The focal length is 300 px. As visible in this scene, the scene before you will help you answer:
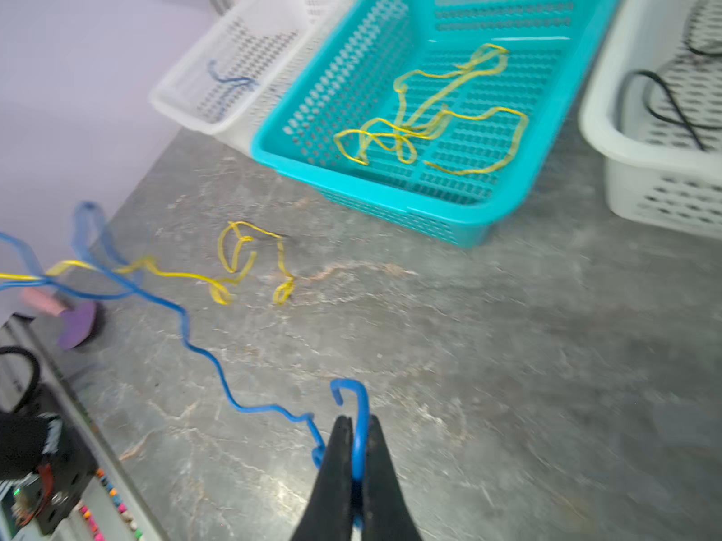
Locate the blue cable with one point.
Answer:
(266, 409)

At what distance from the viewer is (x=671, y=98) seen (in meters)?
0.25

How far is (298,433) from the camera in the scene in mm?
275

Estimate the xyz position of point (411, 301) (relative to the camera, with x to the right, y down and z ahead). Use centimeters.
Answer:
(4.7, 2.7, 28.9)

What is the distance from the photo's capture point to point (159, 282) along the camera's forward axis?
1.421 ft

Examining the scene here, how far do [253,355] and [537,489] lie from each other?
264mm

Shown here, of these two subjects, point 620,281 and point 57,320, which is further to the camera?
point 57,320

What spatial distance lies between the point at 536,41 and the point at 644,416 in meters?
0.38

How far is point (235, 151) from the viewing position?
0.51 m

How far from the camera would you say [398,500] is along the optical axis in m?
0.06

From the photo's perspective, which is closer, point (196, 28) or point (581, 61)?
point (581, 61)

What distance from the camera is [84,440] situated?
35.9 cm

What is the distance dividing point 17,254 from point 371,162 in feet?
2.06

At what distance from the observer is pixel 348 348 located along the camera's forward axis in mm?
292

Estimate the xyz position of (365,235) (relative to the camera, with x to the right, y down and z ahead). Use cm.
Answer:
(0.5, -3.8, 33.9)

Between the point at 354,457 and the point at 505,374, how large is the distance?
0.20m

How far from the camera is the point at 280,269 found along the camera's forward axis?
36.3 cm

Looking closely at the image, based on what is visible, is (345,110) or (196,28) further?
(196,28)
